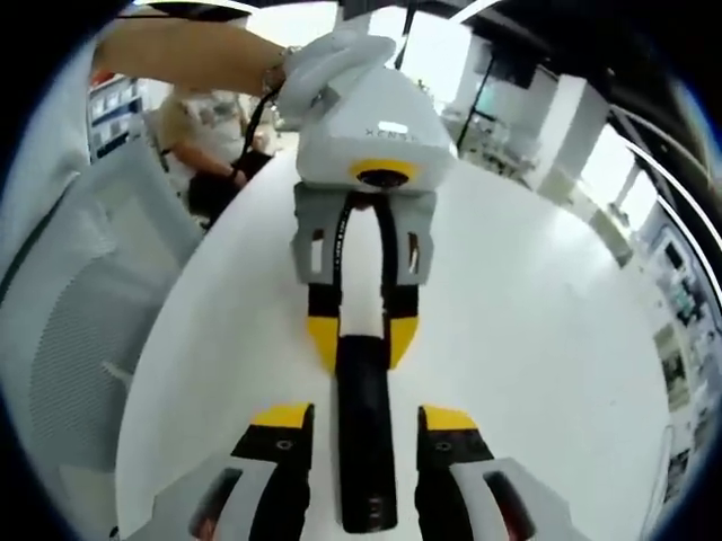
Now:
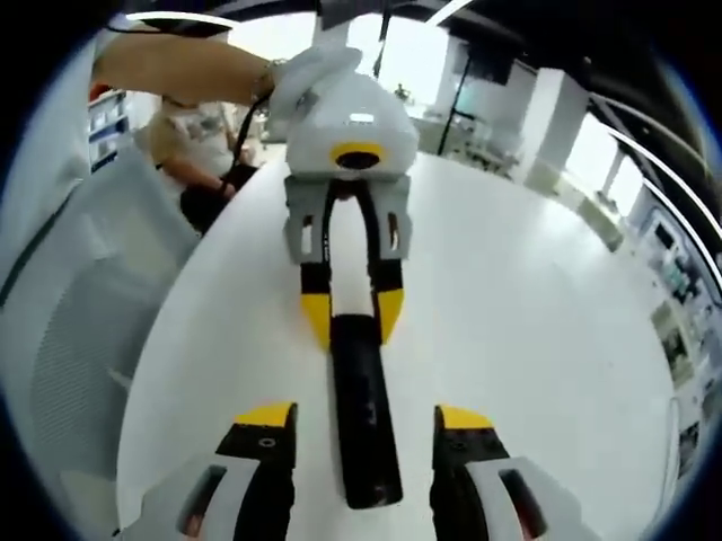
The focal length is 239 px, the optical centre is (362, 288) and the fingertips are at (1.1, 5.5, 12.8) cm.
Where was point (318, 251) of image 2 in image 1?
[328, 272]
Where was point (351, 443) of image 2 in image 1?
[351, 472]
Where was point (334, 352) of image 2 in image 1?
[339, 374]
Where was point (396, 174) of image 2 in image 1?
[423, 191]
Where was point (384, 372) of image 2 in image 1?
[389, 397]
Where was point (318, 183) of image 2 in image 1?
[333, 193]
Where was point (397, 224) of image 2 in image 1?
[418, 245]
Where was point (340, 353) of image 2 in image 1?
[345, 375]
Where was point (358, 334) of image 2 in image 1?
[365, 355]
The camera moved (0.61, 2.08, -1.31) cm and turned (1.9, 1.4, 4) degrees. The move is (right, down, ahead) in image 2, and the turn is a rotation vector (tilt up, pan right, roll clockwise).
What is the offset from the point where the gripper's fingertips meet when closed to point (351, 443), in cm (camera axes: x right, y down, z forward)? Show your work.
Same point in image 1: (351, 472)
Lens distortion: too large to triangulate
Depth by eye ≈ 13.6 cm
Right of the camera ≈ -0.8 cm
Down from the camera ≈ 10.4 cm
From the fingertips = (right, down, depth) - fingertips = (-0.8, 10.4, 13.6) - (1.1, 5.5, 12.8) = (-1.9, 4.9, 0.8) cm
Between the fingers? no
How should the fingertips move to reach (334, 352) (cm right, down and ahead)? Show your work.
Same point in image 1: (339, 374)
Lens distortion: small
Without the rotation = (339, 374) rotated by (-1.9, -1.4, -4) degrees = (339, 385)
Shift in y = 385 - 352 = 33 px
Pixels from centre = 385 - 288 = 97 px
Depth = (focal length × move down - pixels from centre × move ahead) / shift = (239 × 2.08 - 97 × (-1.31)) / 33 = (497.12 - (-127.07)) / 33 = 624.19 / 33 = 18.9 cm
Right of the camera ≈ -2.3 cm
Down from the camera ≈ 5.2 cm
From the fingertips = (right, down, depth) - fingertips = (-2.3, 5.2, 18.9) - (1.1, 5.5, 12.8) = (-3.4, -0.3, 6.1) cm
Between the fingers? no
